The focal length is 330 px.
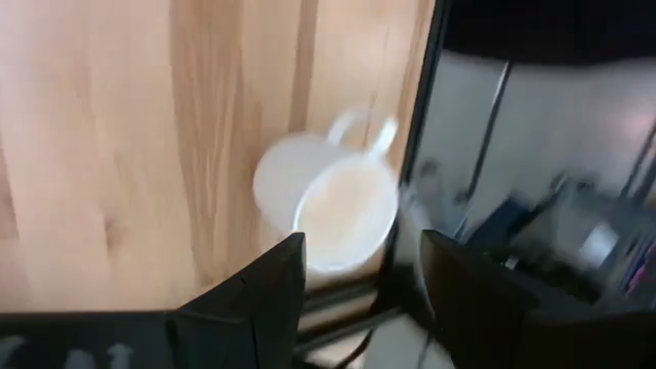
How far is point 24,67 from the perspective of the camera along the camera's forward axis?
182mm

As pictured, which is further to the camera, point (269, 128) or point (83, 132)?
point (269, 128)

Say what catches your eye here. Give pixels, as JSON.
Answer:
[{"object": "white mug", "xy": [326, 201]}]

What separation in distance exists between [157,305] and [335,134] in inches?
8.35

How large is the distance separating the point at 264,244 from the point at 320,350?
148 millimetres

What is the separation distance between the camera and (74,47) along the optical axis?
0.190 m

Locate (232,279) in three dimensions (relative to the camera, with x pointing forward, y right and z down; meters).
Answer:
(0.073, -0.022, 0.020)

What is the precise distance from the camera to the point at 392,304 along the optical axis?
16.09 inches

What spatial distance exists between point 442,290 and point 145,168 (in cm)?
22.0

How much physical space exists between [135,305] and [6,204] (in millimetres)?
113

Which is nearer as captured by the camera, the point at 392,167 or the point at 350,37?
the point at 350,37

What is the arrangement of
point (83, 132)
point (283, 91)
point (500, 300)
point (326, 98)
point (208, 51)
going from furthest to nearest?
point (326, 98), point (283, 91), point (208, 51), point (83, 132), point (500, 300)

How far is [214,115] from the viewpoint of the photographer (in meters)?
0.246

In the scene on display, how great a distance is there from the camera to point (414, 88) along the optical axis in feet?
1.137

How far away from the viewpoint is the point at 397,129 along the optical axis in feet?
1.160

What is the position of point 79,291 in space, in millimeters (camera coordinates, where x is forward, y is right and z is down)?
(235, -180, 74)

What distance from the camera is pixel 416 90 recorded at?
34.9 cm

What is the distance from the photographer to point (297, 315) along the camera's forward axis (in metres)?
0.091
